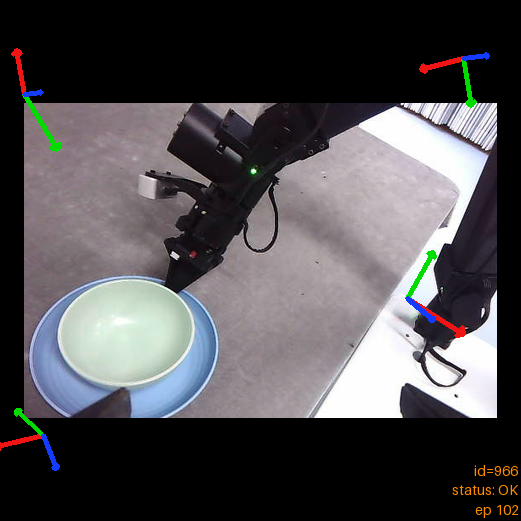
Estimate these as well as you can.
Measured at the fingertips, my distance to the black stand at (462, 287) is 438 millimetres.
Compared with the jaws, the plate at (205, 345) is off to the left.
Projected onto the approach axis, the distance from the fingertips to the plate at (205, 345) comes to 318 millimetres.
